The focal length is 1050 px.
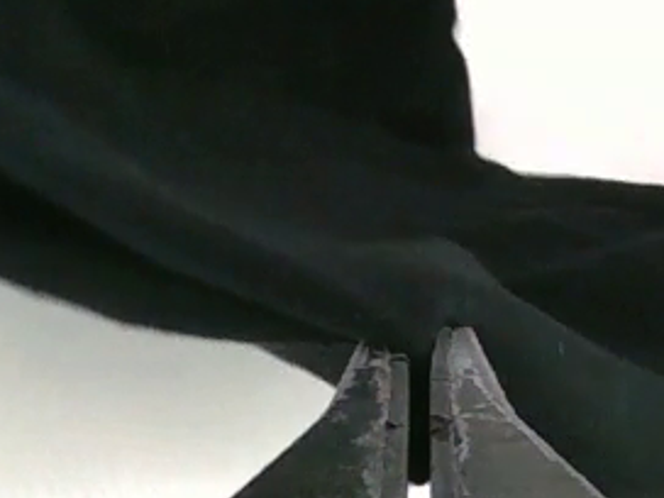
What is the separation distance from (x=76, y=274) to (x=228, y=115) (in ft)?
0.29

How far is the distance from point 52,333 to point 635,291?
0.17m

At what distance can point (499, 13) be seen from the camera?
1.545 ft

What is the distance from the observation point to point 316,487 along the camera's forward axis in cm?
9.1

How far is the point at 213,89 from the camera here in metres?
0.36

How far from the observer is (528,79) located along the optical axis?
18.62 inches

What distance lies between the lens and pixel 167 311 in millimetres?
279

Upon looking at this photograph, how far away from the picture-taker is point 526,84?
1.545 ft

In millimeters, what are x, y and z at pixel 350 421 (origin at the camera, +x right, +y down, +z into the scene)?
(2, 17, 108)

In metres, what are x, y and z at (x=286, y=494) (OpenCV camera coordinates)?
(-0.004, 0.021, 0.089)

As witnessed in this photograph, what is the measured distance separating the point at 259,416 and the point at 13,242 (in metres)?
0.11

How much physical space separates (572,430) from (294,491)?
0.11m

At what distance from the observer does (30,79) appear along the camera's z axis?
316mm

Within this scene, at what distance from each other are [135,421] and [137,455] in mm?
11

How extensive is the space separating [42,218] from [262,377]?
0.10 meters

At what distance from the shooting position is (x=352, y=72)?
399mm

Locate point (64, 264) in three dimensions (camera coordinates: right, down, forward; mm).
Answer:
(-72, 4, 296)

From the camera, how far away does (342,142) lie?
0.36 metres
